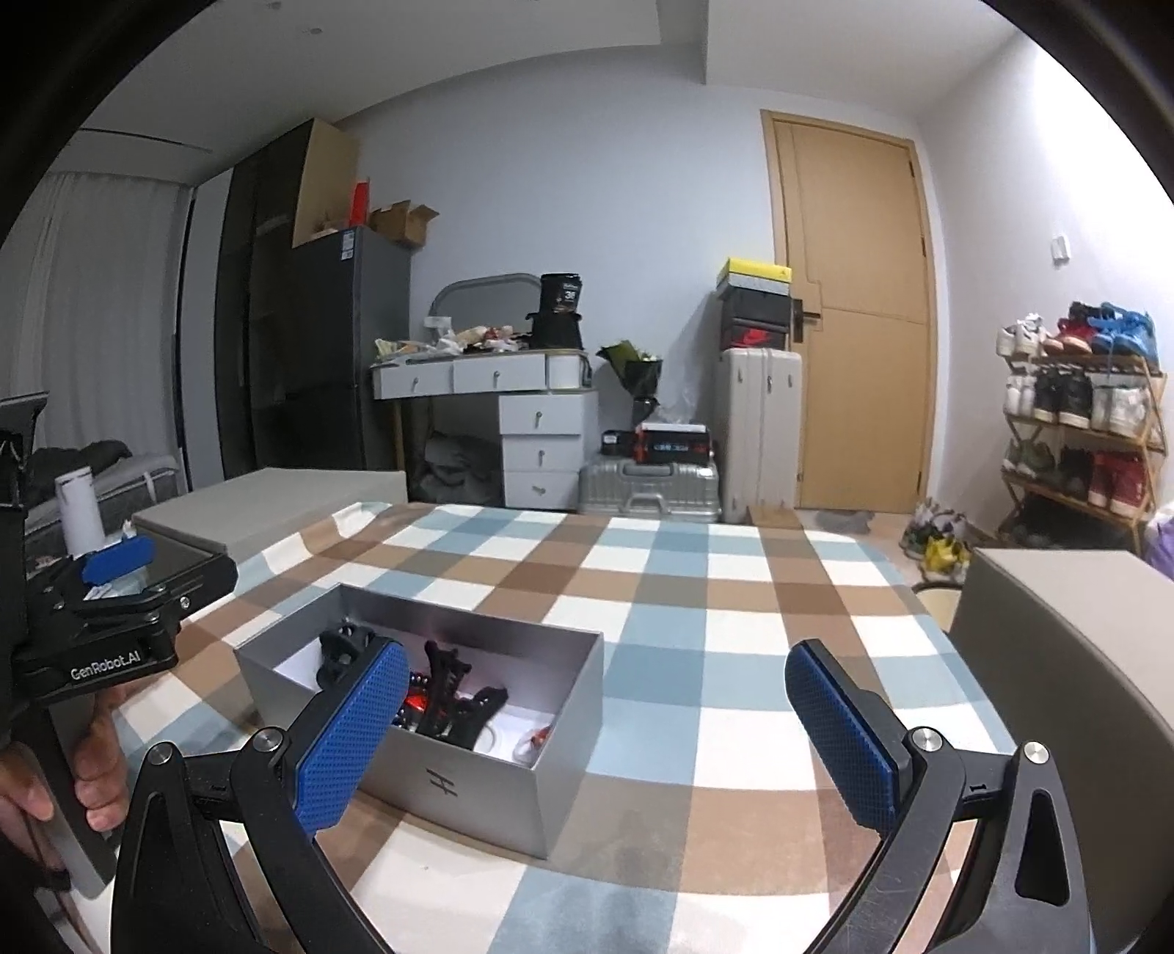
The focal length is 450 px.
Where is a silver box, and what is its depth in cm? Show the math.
Location: (613, 485)
Edge pixels: (580, 484), (719, 492)
Span in pixels = sqrt((719 - 580)^2 + (492 - 484)^2) = 139 px
True span ≈ 46.3 cm
Distance from the camera = focal length * true span / span in pixels = 450 * 46.3 / 139 = 149.9 cm
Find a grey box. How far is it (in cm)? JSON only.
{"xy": [503, 803], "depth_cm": 14.1}
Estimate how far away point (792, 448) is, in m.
1.561
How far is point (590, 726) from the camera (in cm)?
20.5
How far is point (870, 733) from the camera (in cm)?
6.7
